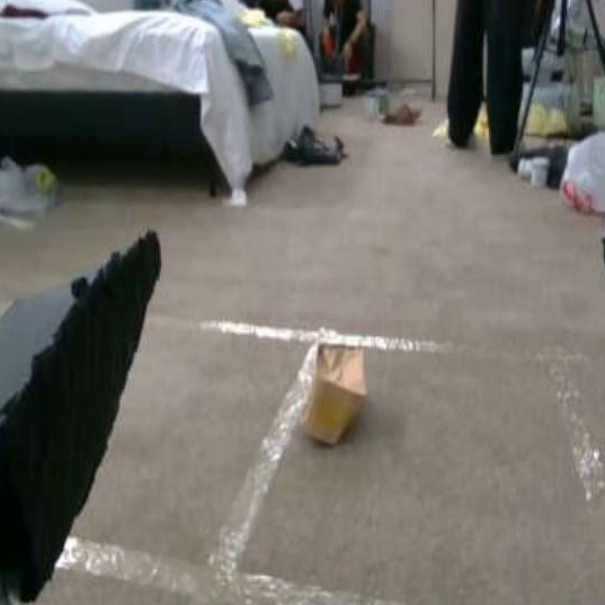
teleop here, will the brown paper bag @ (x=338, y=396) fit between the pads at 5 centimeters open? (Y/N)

N

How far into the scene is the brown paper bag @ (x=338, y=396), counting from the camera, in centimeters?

91.9 centimeters

